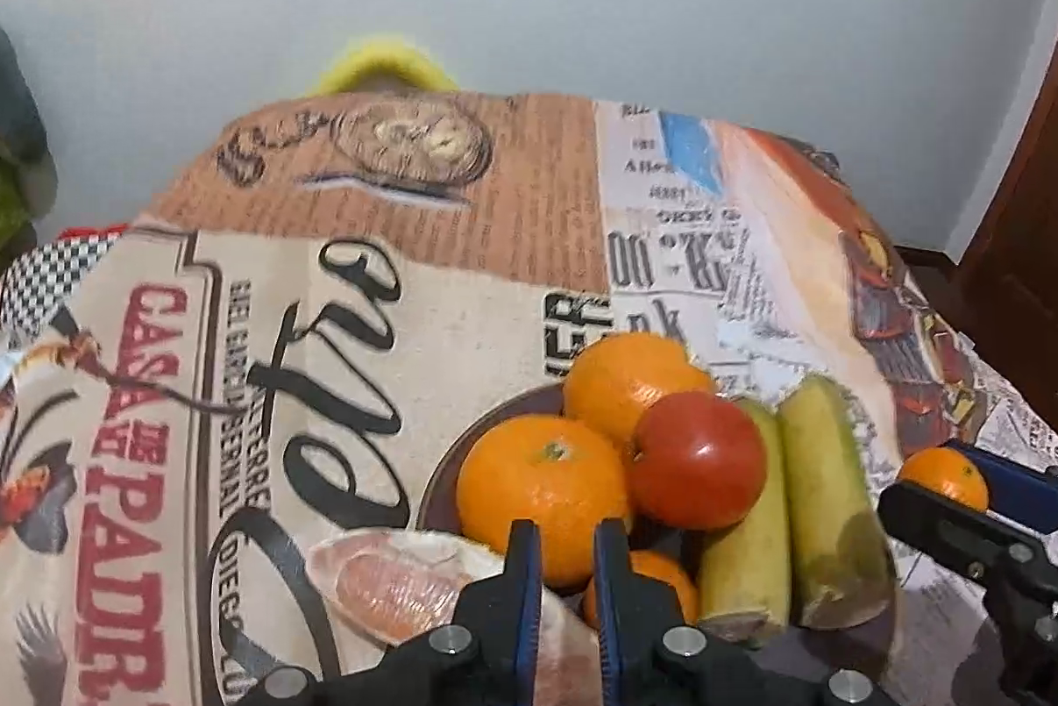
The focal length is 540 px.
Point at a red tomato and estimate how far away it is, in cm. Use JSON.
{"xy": [695, 456], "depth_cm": 15.9}
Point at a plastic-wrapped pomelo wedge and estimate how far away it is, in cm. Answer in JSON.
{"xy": [388, 583], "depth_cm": 14.2}
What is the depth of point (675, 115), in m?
0.466
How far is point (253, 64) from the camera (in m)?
0.814
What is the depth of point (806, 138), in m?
1.301
